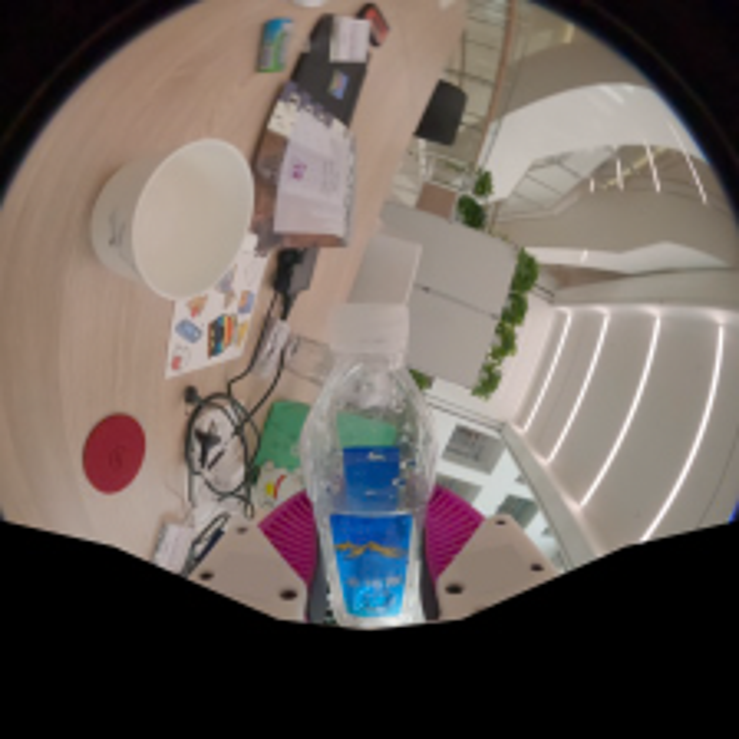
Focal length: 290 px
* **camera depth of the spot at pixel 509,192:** 14.1 ft
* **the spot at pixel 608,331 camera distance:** 14.2 ft
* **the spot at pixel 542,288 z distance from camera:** 20.2 ft
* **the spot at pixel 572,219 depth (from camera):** 12.8 ft
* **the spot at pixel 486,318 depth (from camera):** 8.7 ft
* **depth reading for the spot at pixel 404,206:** 8.5 ft
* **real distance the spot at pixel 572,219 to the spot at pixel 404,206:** 12.9 ft
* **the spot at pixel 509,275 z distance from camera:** 8.3 ft
